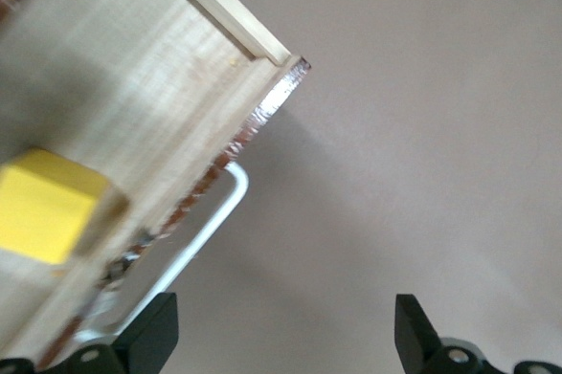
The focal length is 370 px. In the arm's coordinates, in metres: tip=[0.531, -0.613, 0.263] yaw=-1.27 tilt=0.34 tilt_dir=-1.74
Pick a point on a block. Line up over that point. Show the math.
Block: pixel (48, 208)
Spot straight below the gripper: (226, 176)
Offset right in the picture ≈ -0.120 m
Offset up in the picture ≈ 0.030 m (measured in the arm's xy plane; from this camera angle, the point appears below the landing spot)
Picture right, in the arm's axes = (cos(yaw), sin(yaw)) = (cos(-1.27), sin(-1.27)) = (0.296, -0.955)
Picture up, in the arm's axes = (-sin(yaw), cos(yaw)) = (0.955, 0.296)
Move = offset right · picture right + offset up · picture up = -0.120 · (0.296, -0.955) + 0.030 · (0.955, 0.296) = (-0.007, 0.123) m
Target = tip + move = (0.531, -0.613) + (-0.007, 0.123) = (0.524, -0.490) m
Length of the move = √((-0.007)² + 0.123²) = 0.123 m
Lined up to begin with (within 0.02 m)? 0.123 ≥ 0.02, so no
